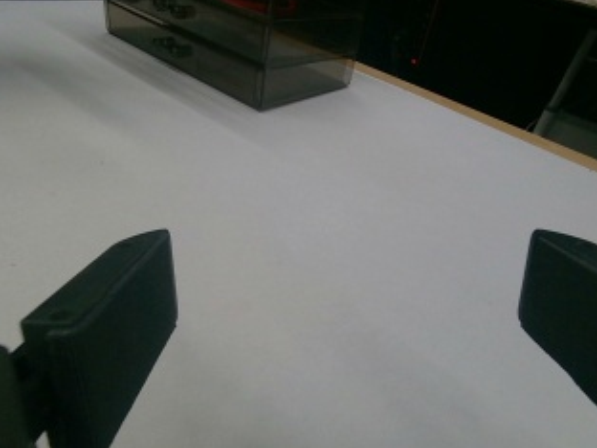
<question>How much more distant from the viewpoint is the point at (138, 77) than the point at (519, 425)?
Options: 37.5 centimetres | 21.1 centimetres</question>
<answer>21.1 centimetres</answer>
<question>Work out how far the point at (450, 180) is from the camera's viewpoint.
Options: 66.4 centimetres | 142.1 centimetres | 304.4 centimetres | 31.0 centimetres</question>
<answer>31.0 centimetres</answer>
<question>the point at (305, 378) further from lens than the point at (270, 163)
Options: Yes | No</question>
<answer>No</answer>
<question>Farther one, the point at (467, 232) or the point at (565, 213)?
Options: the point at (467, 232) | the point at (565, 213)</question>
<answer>the point at (565, 213)</answer>
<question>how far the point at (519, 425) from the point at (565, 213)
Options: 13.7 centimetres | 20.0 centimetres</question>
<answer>20.0 centimetres</answer>
